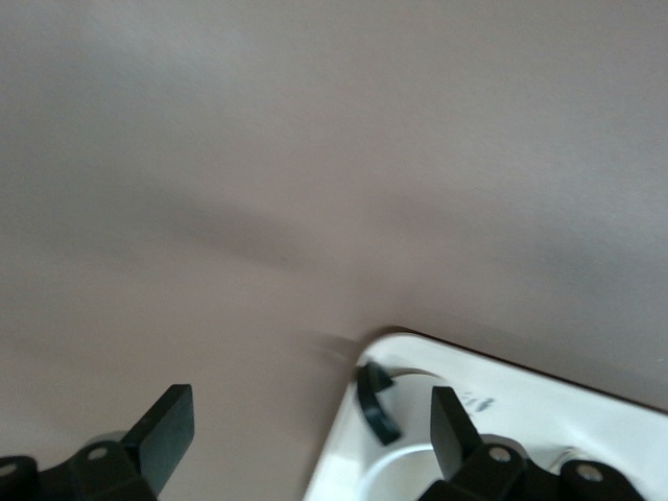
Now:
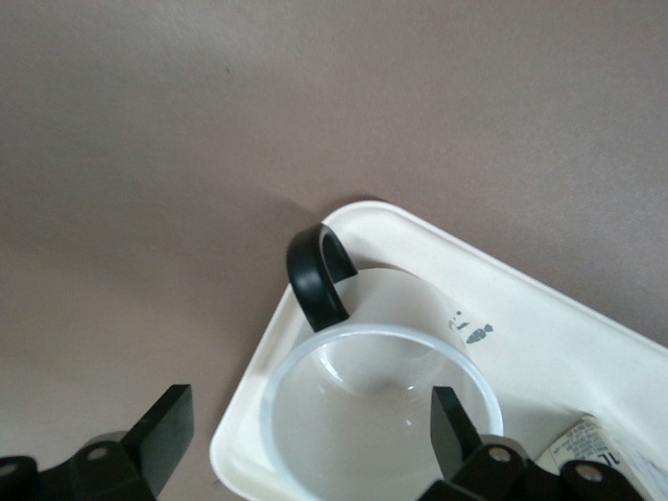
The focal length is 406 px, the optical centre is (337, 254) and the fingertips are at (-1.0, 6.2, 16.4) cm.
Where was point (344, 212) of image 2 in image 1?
[379, 342]
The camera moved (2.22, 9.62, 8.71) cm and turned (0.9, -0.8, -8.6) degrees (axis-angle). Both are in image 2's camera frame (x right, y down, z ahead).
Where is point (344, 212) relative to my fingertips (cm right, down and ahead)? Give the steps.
Same point in image 1: (379, 342)
Lens distortion: small
With the camera's turn undone = (379, 342) rotated by (-0.9, 0.8, 8.6) degrees = (371, 355)
Shift in y = 355 − 212 = 143 px
Pixels from centre = 355 − 254 = 101 px
Depth = (focal length × move down − pixels from centre × move ahead) / shift = (406 × 9.62 − 101 × 8.71) / 143 = (3905.72 − 879.71) / 143 = 3026.01 / 143 = 21.2 cm
Right of the camera = (x − centre x) × depth / focal length = (344 − 337) × 21.2 / 406 = 0.4 cm
Down from the camera = (y − centre y) × depth / focal length = (212 − 254) × 21.2 / 406 = -2.2 cm
From the fingertips = (right, down, depth) − fingertips = (0.4, -2.2, 21.2) − (-1.0, 6.2, 16.4) = (1.4, -8.4, 4.8) cm
Would the fingertips close on that exact spot? no
